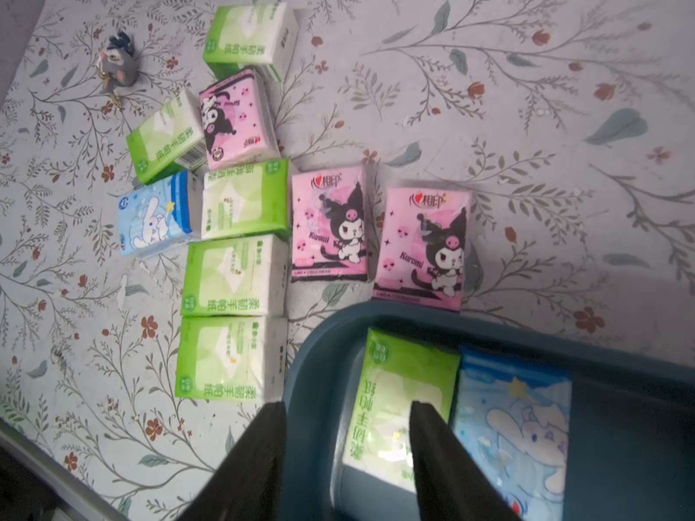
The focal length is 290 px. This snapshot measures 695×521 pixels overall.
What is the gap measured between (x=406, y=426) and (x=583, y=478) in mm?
99

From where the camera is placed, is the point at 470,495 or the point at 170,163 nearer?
the point at 470,495

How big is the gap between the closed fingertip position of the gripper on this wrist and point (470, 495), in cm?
4.3

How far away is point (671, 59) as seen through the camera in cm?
18.0

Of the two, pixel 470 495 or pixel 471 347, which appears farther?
pixel 471 347

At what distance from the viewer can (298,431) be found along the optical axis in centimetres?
15.7

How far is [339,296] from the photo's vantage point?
0.21 metres

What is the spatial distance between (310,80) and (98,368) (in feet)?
1.01

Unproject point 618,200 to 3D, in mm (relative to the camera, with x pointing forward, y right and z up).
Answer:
(177, 165, 34)

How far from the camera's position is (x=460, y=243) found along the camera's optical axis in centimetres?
17.3

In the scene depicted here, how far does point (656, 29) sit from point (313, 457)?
33.1 centimetres

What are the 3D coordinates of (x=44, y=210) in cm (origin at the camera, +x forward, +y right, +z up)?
(32.0, -33.4, 5.1)

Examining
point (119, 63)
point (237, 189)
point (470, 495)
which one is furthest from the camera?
point (119, 63)

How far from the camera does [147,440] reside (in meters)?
0.24

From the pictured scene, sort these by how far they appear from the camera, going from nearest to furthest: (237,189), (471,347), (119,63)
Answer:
(471,347), (237,189), (119,63)

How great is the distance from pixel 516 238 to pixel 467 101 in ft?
0.33

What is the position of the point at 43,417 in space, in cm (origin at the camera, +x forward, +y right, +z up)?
(27.4, -28.4, -13.7)

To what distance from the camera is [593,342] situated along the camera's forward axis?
170 millimetres

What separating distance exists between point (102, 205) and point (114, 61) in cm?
13.5

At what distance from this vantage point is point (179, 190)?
0.781 ft

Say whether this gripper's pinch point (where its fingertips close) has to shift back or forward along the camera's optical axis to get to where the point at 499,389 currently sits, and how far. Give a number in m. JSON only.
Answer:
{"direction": "forward", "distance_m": 0.055}

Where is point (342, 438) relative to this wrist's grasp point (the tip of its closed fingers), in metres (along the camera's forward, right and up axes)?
(0.095, -0.003, -0.059)

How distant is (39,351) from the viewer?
28.8 cm

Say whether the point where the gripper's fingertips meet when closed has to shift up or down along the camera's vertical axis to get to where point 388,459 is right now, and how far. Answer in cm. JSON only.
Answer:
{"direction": "down", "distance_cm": 5.1}

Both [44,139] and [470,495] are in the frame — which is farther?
[44,139]

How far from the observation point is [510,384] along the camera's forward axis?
0.15 metres

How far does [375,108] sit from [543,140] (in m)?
0.12
